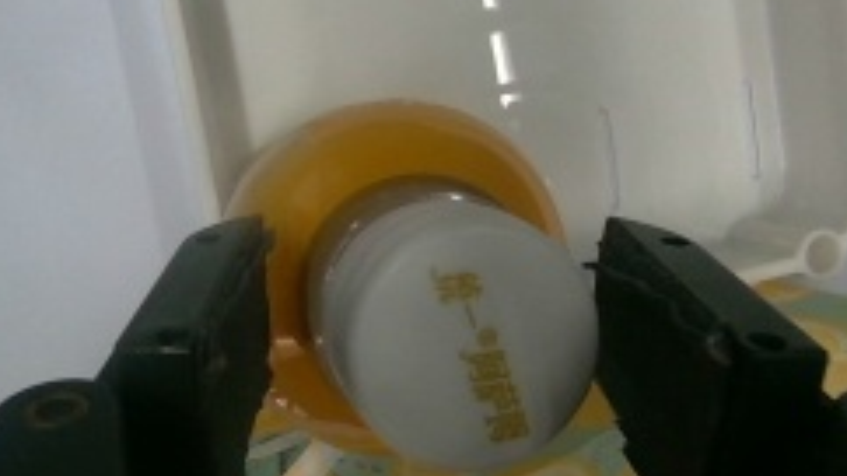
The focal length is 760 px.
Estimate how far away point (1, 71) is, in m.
0.229
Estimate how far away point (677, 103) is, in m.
0.261
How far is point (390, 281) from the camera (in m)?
0.086
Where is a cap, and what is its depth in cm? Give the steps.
Position in the image: (453, 351)
Opposite edges: (363, 419), (546, 235)
Apparent size = √((546 − 363)² + (419 − 235)²) = 260 px
Physical size ≈ 3.0 cm
Distance from the camera = focal length × physical size ÷ apparent size = 760 × 3.0 ÷ 260 = 8.8 cm
